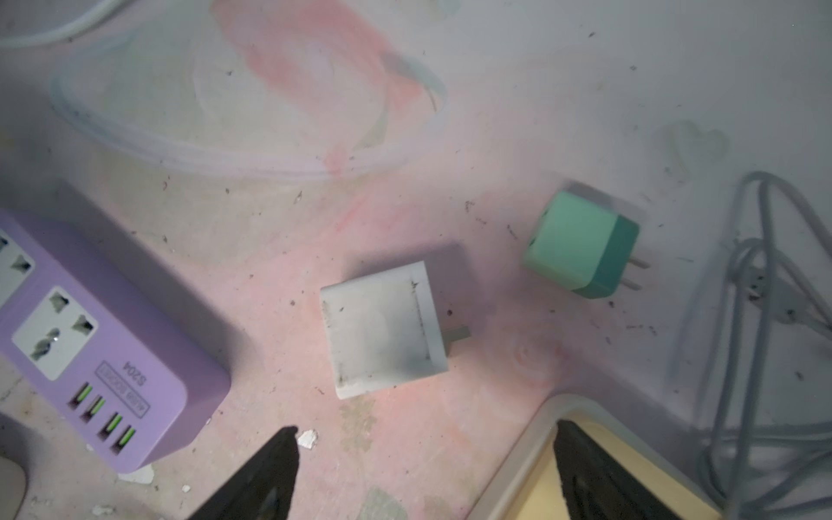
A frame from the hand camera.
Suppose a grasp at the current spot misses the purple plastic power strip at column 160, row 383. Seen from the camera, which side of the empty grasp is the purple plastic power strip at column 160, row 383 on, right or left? left
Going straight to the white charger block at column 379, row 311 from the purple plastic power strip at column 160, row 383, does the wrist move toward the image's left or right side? right
